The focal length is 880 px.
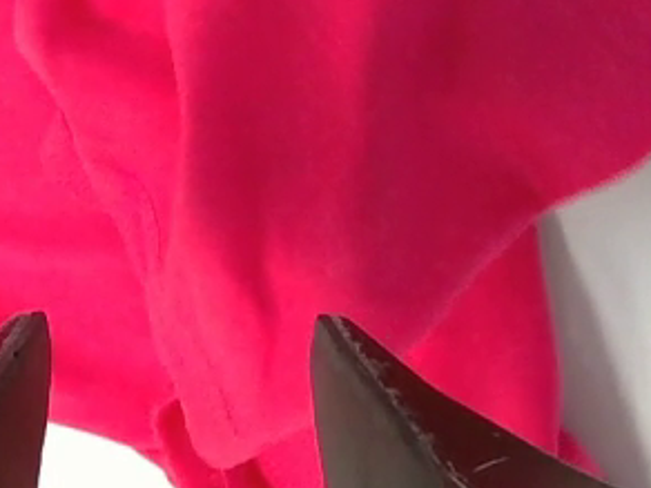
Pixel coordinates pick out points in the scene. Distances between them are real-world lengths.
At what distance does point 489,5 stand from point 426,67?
0.018 metres

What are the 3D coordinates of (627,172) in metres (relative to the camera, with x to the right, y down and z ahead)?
(0.065, -0.015, 0.195)

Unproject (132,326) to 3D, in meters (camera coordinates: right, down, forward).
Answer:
(-0.070, 0.030, 0.292)

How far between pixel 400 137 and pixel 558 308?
58mm

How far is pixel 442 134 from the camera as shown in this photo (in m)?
0.203

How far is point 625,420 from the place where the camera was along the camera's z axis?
211mm

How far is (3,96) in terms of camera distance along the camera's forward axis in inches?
11.61

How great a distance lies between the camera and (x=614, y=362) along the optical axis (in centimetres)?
20.9

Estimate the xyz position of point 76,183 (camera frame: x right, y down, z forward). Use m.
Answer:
(-0.087, -0.021, 0.285)

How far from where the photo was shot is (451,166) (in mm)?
204

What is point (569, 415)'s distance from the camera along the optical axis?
22.0 centimetres

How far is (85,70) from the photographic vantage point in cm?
22.2

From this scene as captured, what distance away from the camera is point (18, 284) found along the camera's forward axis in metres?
0.322

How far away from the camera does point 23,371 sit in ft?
0.390

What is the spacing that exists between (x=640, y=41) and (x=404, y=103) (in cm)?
4.9
